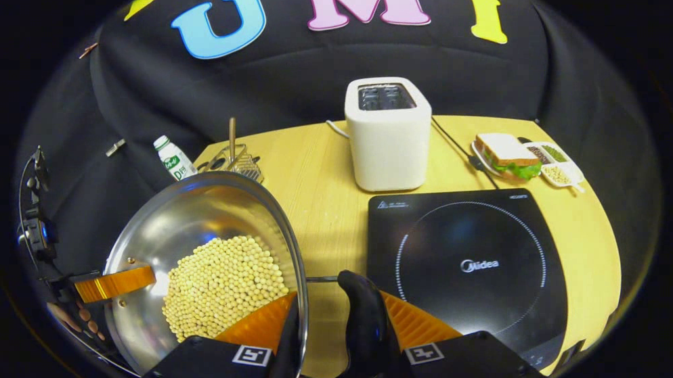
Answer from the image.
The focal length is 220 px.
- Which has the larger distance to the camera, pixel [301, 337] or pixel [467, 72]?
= pixel [467, 72]
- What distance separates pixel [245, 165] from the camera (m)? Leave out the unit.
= 0.424
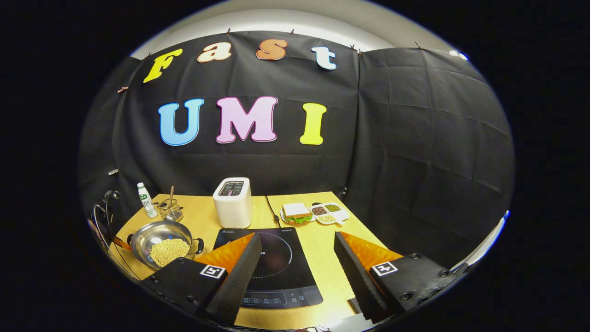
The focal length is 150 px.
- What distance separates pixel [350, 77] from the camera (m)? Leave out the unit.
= 0.869
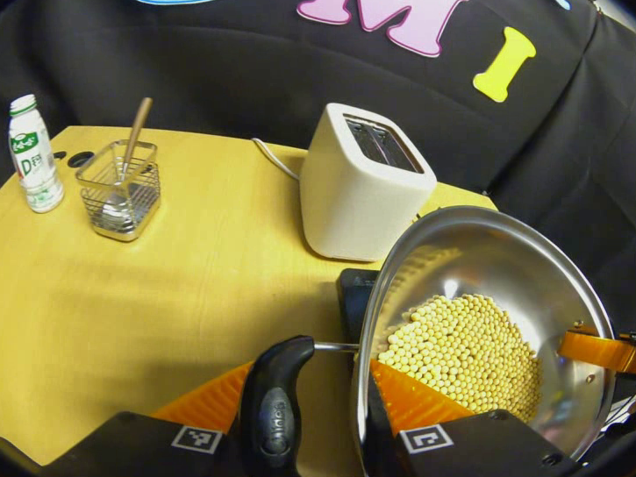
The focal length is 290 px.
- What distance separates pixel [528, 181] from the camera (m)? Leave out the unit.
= 0.794
